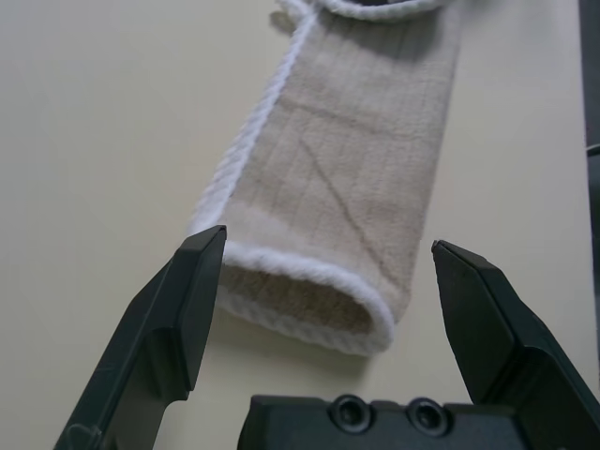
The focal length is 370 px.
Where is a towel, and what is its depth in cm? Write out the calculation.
Position in the image: (320, 189)
Endpoints: (234, 143), (432, 183)
Span in the image = √((432 − 234)² + (183 − 143)²) = 202 px
Actual span ≈ 11.9 cm
Depth = focal length × actual span / span in the image = 370 × 11.9 / 202 = 21.8 cm
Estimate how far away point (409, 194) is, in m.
0.206
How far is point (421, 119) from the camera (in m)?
0.234
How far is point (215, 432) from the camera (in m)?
0.175
